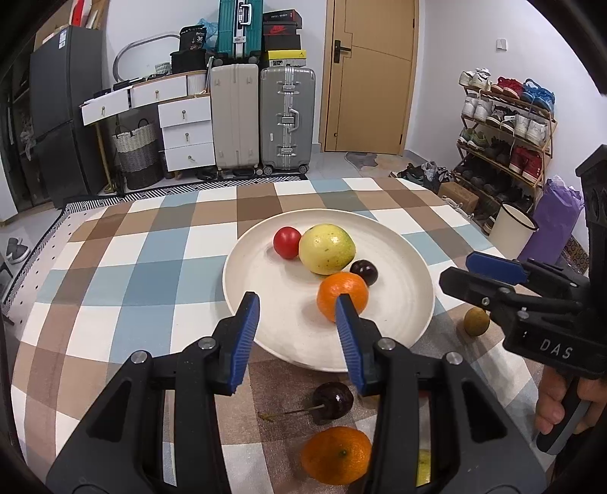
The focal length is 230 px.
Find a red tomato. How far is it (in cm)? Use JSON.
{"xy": [287, 242], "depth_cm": 26.7}
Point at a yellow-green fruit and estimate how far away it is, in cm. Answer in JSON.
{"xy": [327, 249], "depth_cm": 23.4}
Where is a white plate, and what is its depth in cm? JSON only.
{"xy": [398, 315], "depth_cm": 21.5}
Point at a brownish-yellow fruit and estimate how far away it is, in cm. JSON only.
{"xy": [476, 321], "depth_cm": 18.6}
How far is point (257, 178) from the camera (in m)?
1.658
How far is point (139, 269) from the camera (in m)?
0.255
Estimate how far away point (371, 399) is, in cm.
15.4
